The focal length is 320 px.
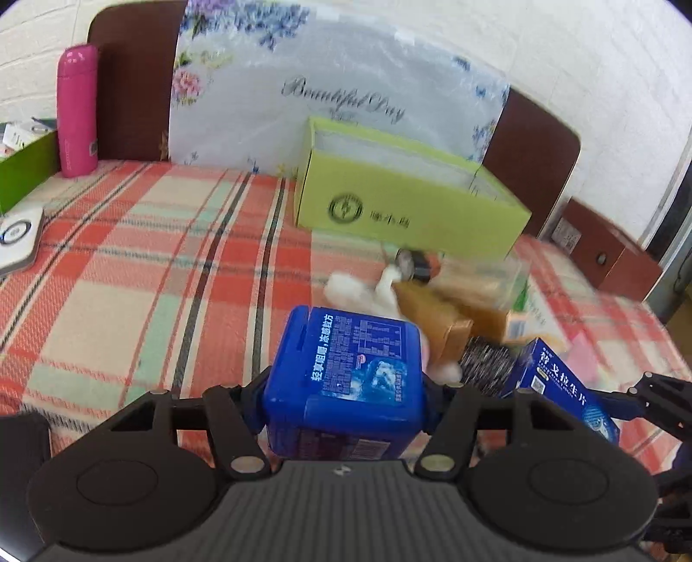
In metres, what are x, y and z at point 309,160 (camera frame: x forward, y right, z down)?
(0.290, -0.031, -0.127)

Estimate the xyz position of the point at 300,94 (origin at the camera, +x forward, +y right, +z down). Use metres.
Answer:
(0.372, -0.055, -0.268)

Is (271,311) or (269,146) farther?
(269,146)

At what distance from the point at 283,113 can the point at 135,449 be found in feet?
1.430

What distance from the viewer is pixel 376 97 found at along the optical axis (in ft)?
1.262

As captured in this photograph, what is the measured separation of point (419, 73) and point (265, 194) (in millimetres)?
275

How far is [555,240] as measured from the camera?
0.576m

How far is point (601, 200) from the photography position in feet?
1.822

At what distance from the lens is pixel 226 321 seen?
0.227m

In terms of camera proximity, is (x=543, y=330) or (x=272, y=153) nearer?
(x=543, y=330)

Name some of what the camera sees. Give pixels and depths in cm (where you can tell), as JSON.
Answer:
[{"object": "open lime-green carton", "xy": [410, 203], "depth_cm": 32.8}, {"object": "blue plastic tub", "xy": [346, 376], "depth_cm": 10.9}, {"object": "pink flask", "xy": [78, 113]}, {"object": "white scale", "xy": [17, 238]}, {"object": "steel scourer", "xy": [489, 362], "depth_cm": 21.6}]

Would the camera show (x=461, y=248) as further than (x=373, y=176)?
Yes

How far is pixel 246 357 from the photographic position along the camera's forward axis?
0.689 feet

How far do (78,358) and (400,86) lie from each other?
1.555 ft

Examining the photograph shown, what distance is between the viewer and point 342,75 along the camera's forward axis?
0.360m

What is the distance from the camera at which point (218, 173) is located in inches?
15.67

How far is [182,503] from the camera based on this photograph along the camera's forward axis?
4.5 cm

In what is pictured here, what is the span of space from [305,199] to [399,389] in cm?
25.2
